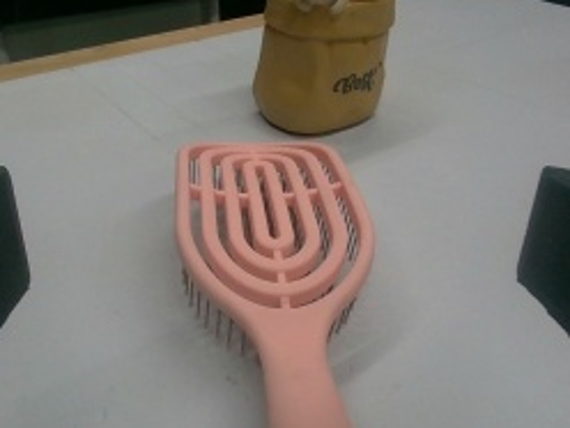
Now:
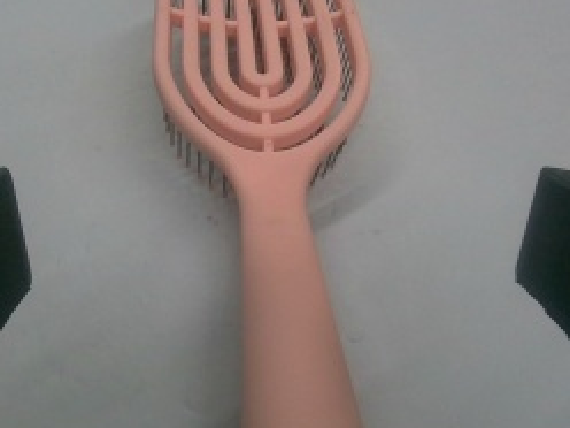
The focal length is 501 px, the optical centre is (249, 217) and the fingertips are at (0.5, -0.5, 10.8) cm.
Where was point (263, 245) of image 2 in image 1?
[288, 399]
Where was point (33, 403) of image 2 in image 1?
out of view
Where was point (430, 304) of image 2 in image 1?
out of view
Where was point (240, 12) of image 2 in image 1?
[250, 186]
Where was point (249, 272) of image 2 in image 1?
out of view
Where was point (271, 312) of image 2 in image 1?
out of view
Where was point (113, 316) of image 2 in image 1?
out of view
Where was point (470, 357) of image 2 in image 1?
out of view
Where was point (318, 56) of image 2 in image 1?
[323, 221]
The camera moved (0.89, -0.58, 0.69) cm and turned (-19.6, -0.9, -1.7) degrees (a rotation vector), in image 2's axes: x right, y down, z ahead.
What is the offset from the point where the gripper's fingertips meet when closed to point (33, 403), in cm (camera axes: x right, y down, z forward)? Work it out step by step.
Match in image 1: out of view, so can't triangulate
Depth by eye: about 13.5 cm
Right of the camera = (x - centre x) * depth / focal length = (33 - 249) * 13.5 / 501 = -5.8 cm
Down from the camera = (y - centre y) * depth / focal length = (403 - 217) * 13.5 / 501 = 5.0 cm
Offset = (right, down, depth) - fingertips = (-5.8, 5.0, 13.5) - (0.5, -0.5, 10.8) = (-6.3, 5.5, 2.7) cm
Would the fingertips close on that exact spot? no
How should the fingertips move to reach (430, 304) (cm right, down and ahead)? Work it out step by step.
Match in image 1: out of view, so can't triangulate
Depth by eye: about 15.5 cm
Right of the camera = (x - centre x) * depth / focal length = (430 - 249) * 15.5 / 501 = 5.6 cm
Down from the camera = (y - centre y) * depth / focal length = (304 - 217) * 15.5 / 501 = 2.7 cm
Offset = (right, down, depth) - fingertips = (5.6, 2.7, 15.5) - (0.5, -0.5, 10.8) = (5.1, 3.2, 4.7) cm
Would the fingertips close on that exact spot? no
